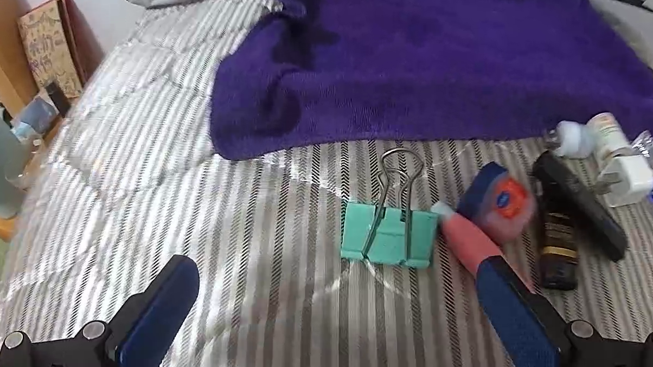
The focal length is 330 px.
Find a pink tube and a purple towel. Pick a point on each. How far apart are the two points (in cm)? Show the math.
Pink tube: at (463, 239), depth ≈ 14.2 cm
Purple towel: at (431, 57), depth ≈ 23.5 cm
Offset in the image plane ≈ 11.5 cm
Depth offset = 23.5 - 14.2 = 9.3 cm
Distance = √(offset in the image plane² + depth offset²) = √(11.5² + 9.3²) = 14.8 cm
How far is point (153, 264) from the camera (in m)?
0.15
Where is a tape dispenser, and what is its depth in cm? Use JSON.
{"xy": [499, 200], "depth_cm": 14.5}
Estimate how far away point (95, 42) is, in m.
0.50
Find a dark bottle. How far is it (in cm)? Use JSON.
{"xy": [558, 234], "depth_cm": 14.1}
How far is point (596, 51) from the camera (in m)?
0.26
